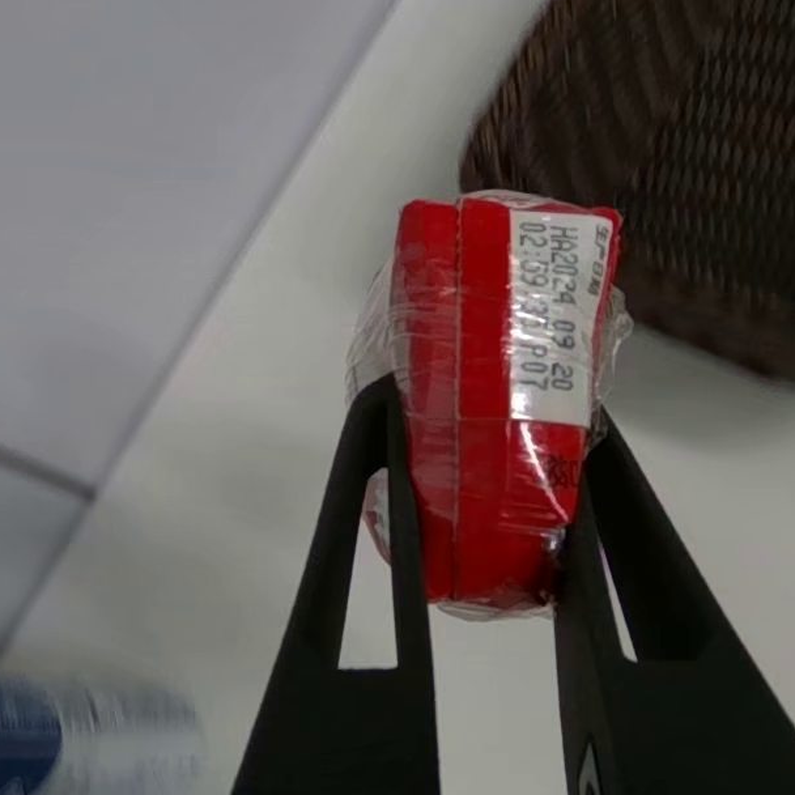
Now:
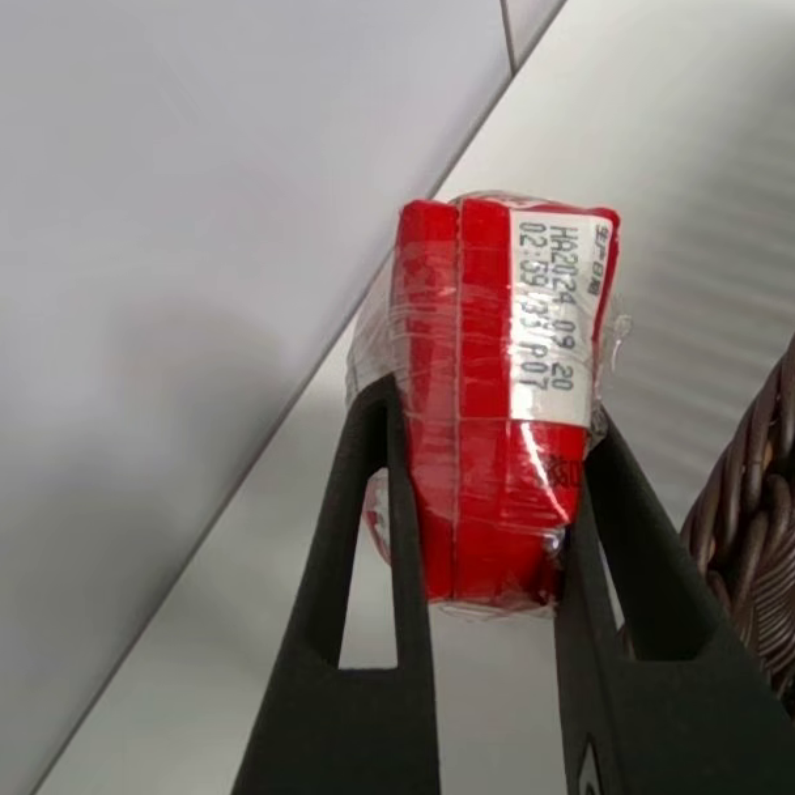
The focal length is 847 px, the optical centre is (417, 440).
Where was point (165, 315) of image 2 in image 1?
[238, 76]
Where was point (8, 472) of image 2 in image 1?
[158, 163]
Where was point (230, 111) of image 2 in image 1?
out of view
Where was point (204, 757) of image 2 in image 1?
[278, 346]
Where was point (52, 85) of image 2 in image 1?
out of view
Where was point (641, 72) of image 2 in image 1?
out of view
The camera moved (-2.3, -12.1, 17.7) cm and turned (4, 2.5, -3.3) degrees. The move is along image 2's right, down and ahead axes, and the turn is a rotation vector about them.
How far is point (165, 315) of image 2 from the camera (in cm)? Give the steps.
In image 1: (238, 76)
Lens distortion: small
Corrected for the turn = (238, 76) rotated by (-4, -2.5, 3.3) degrees = (224, 131)
Parallax in y = 131 - 315 = -184 px
Pixels from centre = 131 - 440 = -309 px
Depth = (focal length · move down - pixels from centre · move ahead) / parallax = (847 · (-12.1) - (-309) · 17.7) / (-184) = (-10248.7 - (-5469.3)) / (-184) = -4779.4 / (-184) = 26.0 cm
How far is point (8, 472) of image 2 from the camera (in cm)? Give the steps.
In image 1: (158, 163)
Lens distortion: small
Corrected for the turn = (158, 163) rotated by (-4, -2.5, 3.3) degrees = (138, 208)
Parallax in y = 208 - 472 = -264 px
Pixels from centre = 208 - 440 = -232 px
Depth = (focal length · move down - pixels from centre · move ahead) / parallax = (847 · (-12.1) - (-232) · 17.7) / (-264) = (-10248.7 - (-4106.4)) / (-264) = -6142.3 / (-264) = 23.3 cm
